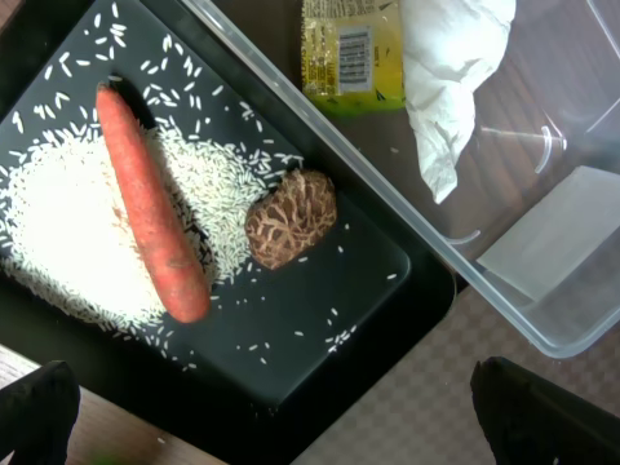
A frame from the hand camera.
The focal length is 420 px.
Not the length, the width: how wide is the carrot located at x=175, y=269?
To grasp the carrot located at x=175, y=269, the gripper must open about 22 millimeters.
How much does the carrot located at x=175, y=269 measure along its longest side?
Measured along its longest side, the carrot located at x=175, y=269 is about 132 millimeters.
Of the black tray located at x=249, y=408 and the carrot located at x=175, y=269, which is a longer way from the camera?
As for the black tray located at x=249, y=408 and the carrot located at x=175, y=269, the farther away is the black tray.
